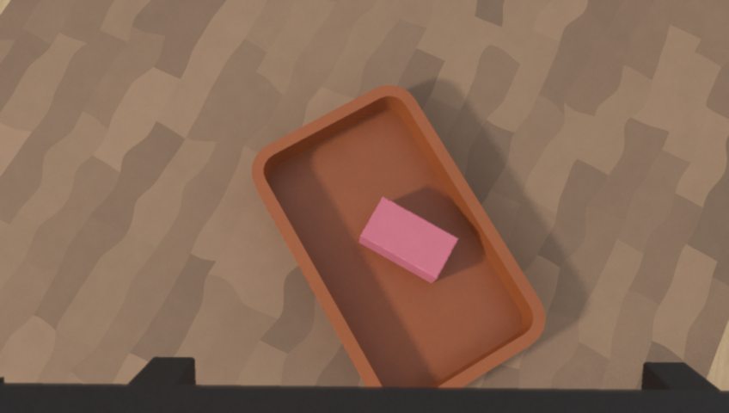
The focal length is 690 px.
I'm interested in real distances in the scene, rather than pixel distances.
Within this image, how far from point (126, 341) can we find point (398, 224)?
147 millimetres

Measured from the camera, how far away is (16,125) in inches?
14.39

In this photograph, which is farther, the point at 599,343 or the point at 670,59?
the point at 670,59

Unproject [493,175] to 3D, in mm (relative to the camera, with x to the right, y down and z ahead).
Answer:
(69, -16, 371)

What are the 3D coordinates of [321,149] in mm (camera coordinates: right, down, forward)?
(-23, -30, 367)

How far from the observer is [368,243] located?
0.346 m

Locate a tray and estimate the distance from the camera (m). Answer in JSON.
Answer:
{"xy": [371, 287], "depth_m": 0.352}

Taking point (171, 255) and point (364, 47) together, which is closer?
point (171, 255)

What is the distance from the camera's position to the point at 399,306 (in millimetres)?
350

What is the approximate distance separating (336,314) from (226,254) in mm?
69

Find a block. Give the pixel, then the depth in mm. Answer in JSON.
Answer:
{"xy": [407, 240], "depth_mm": 336}

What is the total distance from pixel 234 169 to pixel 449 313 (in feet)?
0.443

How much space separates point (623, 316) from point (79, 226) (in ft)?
0.936

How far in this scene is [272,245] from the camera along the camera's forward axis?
357mm

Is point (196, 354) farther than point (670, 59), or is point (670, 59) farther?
point (670, 59)

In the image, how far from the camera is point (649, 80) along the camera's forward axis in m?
0.387

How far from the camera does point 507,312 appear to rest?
35.2 centimetres

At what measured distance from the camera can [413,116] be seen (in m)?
0.352

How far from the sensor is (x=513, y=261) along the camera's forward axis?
338 mm
